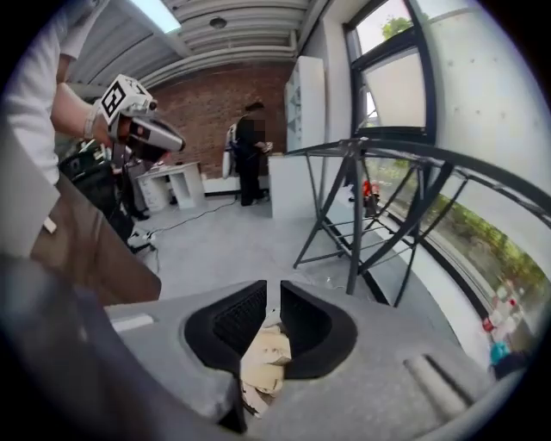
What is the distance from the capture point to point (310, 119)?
1.129 meters

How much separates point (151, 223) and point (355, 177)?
2.287 metres

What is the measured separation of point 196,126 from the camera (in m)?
1.873

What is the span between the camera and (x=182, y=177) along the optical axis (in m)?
1.893

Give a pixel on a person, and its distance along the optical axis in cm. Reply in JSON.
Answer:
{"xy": [250, 156], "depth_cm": 165.1}

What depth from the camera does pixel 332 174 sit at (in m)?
1.430

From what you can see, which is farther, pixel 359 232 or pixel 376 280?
pixel 376 280

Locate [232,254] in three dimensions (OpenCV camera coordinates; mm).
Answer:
(-354, 299, 1081)

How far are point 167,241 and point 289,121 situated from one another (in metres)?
2.298

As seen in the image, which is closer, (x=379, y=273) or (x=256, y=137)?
(x=379, y=273)

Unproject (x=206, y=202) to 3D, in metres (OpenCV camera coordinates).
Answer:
(-1.141, -0.290, 2.082)

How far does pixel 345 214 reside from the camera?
1.118m

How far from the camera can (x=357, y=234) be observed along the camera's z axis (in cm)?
35.9

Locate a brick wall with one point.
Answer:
[216,96]

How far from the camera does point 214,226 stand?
57.74 inches

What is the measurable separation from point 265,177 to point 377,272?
2086 millimetres

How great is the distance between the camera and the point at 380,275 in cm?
68.7

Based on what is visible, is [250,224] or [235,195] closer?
[250,224]

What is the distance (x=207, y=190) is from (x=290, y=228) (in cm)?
190.6
